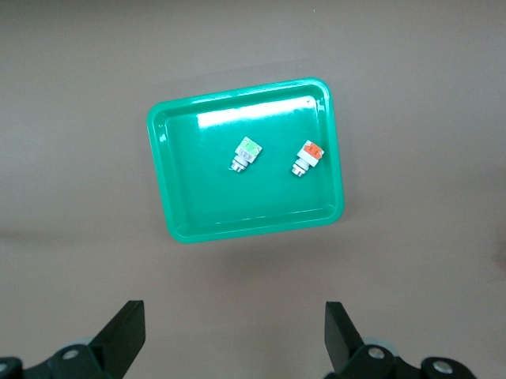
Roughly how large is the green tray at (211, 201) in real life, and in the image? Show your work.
Physical span ≈ 33.4 cm
Opposite edges: (156, 174), (337, 148)
Span in pixels = √((337 - 156)² + (174 - 148)²) = 183 px
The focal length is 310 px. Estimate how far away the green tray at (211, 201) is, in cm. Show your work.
Distance = focal length × physical span / span in pixels = 310 × 33.4 / 183 = 56.6 cm
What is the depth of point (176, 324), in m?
0.65
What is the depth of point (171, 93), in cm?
57.2
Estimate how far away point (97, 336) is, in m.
0.12
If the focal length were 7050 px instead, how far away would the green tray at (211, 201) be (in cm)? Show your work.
Distance = focal length × physical span / span in pixels = 7050 × 33.4 / 183 = 1286.7 cm
